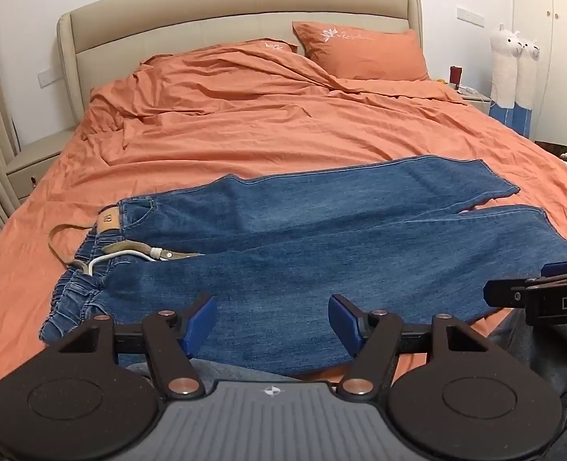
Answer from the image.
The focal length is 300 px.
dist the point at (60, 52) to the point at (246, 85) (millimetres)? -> ~995 millimetres
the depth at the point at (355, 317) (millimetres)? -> ~100 millimetres
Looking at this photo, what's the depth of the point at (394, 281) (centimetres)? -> ~37.2 centimetres
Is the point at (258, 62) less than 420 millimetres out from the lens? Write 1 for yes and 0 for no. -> 0
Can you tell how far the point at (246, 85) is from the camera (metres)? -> ~0.957 metres
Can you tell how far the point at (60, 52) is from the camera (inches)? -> ~35.1 inches
